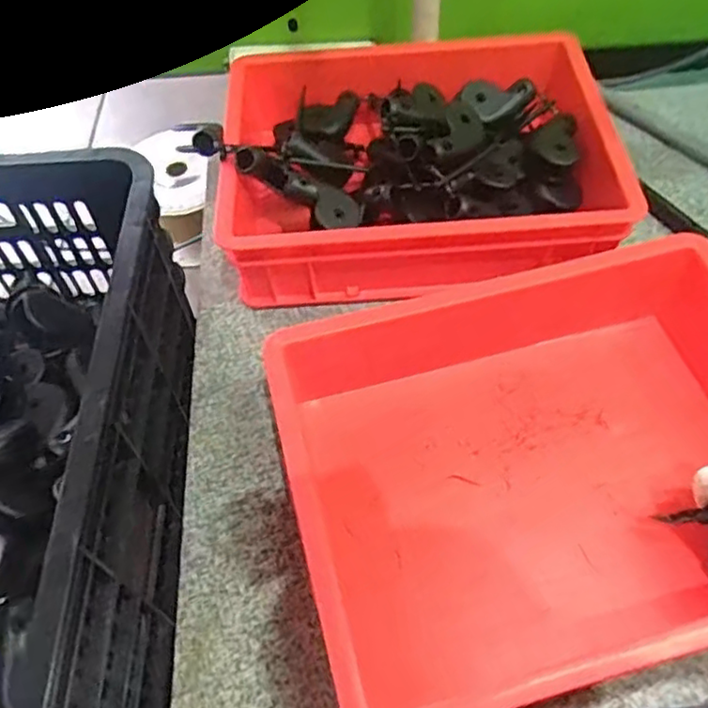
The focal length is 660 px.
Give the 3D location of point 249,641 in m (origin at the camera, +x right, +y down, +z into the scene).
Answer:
(-0.069, 0.190, 0.437)

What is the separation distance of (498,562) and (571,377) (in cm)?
16.1

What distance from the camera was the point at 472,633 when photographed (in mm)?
429

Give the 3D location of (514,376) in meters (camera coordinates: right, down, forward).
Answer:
(0.128, 0.018, 0.530)

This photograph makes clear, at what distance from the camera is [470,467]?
0.492 metres

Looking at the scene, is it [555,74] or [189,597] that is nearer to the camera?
[189,597]

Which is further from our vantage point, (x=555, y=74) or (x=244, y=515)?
(x=555, y=74)

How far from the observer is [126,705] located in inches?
16.85

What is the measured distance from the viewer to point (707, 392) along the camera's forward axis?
0.509 meters

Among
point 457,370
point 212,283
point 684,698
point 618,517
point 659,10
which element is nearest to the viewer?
point 684,698

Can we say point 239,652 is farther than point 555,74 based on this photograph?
No

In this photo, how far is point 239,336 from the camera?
571mm

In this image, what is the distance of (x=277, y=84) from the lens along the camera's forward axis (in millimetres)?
677

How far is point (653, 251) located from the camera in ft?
1.691

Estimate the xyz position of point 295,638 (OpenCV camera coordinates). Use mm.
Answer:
(-39, 187, 436)

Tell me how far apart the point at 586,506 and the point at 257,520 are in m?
0.237

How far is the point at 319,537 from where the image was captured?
1.277ft

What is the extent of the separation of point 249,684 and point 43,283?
1.313 ft

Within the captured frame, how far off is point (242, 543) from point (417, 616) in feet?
0.434

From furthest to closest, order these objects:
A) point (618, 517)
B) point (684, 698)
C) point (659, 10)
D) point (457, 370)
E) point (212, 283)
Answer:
point (659, 10) > point (212, 283) > point (457, 370) > point (618, 517) > point (684, 698)

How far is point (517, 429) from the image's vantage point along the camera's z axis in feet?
1.666

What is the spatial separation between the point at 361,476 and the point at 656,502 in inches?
8.32

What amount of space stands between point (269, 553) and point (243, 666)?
0.073 m
